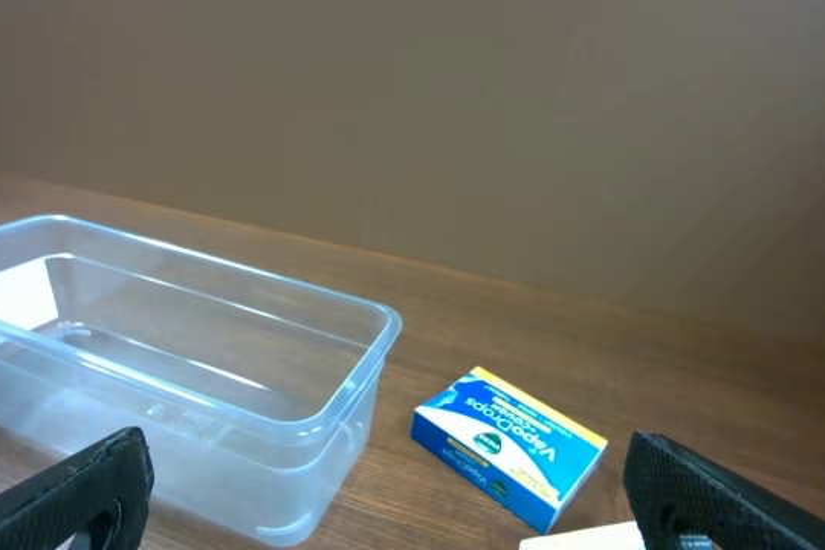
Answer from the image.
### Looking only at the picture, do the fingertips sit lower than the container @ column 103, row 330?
Yes.

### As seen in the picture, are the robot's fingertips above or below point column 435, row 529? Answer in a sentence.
In the picture, the robot's fingertips are above point column 435, row 529.

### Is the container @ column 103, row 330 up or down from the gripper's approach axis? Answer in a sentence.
In the gripper frame, the vertical direction toward the container @ column 103, row 330 is down.

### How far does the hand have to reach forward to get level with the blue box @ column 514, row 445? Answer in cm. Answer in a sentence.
Measured along the approach axis, the fingertips are short of the blue box @ column 514, row 445 by 18 cm.

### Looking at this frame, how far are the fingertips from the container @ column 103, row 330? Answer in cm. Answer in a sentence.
The straight-line distance between the gripper tips and the container @ column 103, row 330 is 42 cm.

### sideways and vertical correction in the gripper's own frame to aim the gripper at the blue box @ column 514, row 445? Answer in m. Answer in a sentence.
In gripper coordinates, pointing the fingers straight at the blue box @ column 514, row 445 calls for a shift of 0.07 m right and 0.17 m down.

